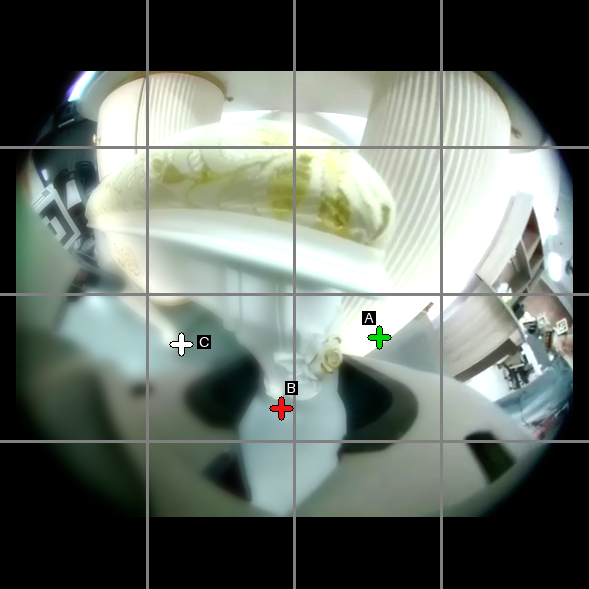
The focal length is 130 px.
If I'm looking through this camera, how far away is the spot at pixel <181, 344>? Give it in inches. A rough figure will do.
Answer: Close to 12 inches.
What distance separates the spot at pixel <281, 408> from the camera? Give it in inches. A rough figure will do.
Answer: Its depth is about 10 inches.
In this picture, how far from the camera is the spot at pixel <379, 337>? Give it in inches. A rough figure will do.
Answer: Estimated at 12 inches.
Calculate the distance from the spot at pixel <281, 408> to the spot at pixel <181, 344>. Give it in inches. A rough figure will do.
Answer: My estimate is 13 inches.
